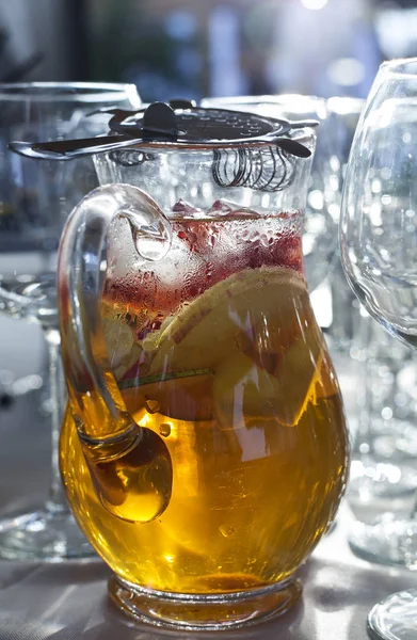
How wide must the gripper open to fit around the glass pitcher? Answer: I'd estimate 11.5 centimeters.
how far between the ice cube at (230, 209) and the glass pitcher at (197, 368) Answer: Looks like 7.8 centimeters.
how far the perforated strainer lid at (205, 126) from the citrus slice at (225, 318) Answer: 9.1 centimeters
Which object, the glass pitcher or the citrus slice at (225, 318), has the longer longest side? Answer: The glass pitcher, in real size.
